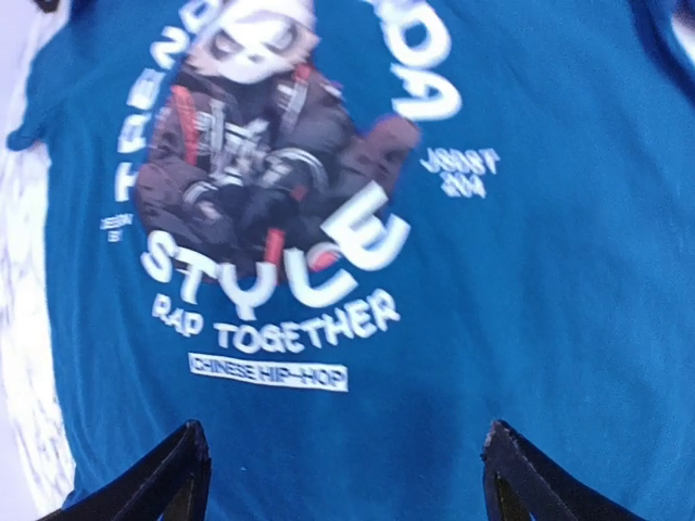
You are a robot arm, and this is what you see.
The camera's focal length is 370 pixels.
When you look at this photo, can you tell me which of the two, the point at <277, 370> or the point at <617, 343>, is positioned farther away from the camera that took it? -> I'd go with the point at <277, 370>.
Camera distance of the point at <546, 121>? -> Looks like 5.1 in.
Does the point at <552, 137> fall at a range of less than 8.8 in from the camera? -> Yes
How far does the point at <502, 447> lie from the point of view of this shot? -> It's 3.1 in away.
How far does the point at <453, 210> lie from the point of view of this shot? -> Its depth is about 5.7 in.
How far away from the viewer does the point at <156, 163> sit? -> The camera is 8.0 in from the point at <156, 163>.
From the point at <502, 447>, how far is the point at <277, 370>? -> Close to 4.6 in.
